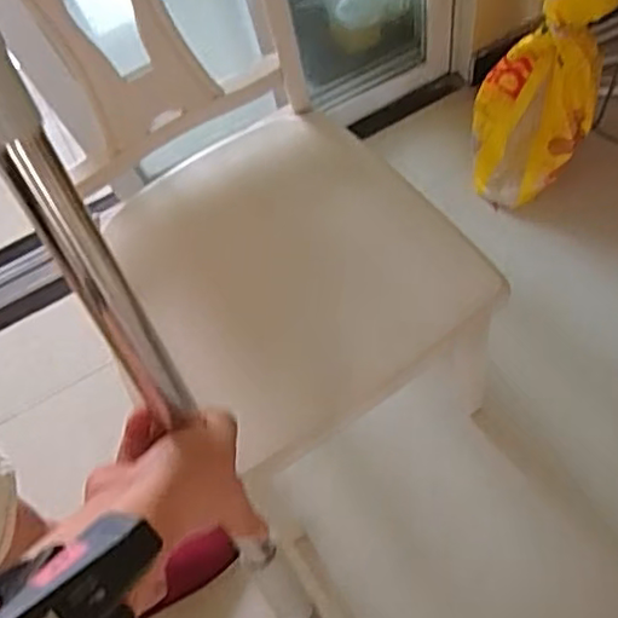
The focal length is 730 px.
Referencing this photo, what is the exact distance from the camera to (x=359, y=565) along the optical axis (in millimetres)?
1185

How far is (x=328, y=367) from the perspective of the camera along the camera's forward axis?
82.2cm

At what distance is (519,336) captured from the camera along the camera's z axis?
49.51 inches

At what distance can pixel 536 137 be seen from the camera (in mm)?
1261

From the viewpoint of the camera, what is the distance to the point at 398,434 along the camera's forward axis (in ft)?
4.15

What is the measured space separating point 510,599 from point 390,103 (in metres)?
0.97

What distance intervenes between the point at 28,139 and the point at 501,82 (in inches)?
41.76

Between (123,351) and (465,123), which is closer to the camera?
(123,351)

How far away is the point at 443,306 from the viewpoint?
31.99 inches

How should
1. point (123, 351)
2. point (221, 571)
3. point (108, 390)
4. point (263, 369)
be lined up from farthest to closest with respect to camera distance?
point (108, 390) → point (221, 571) → point (263, 369) → point (123, 351)

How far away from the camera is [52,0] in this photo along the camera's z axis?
0.76 metres

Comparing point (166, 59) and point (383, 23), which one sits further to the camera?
point (383, 23)

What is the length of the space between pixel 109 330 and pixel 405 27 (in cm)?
116.8

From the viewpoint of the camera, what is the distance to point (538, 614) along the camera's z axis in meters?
1.09

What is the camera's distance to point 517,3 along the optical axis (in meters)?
1.36

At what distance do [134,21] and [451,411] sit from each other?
0.79m

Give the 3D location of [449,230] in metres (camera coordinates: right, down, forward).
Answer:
(0.166, -0.093, 0.839)

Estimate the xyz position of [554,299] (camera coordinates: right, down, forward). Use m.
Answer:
(0.443, -0.018, 1.273)

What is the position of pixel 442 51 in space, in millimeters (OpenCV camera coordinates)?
(279, -539, 1483)

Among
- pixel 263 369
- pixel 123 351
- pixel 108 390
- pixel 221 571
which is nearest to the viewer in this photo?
pixel 123 351

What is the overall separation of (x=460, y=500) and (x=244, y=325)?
1.797 feet

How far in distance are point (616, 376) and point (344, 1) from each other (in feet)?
2.80

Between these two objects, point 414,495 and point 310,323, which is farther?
point 414,495
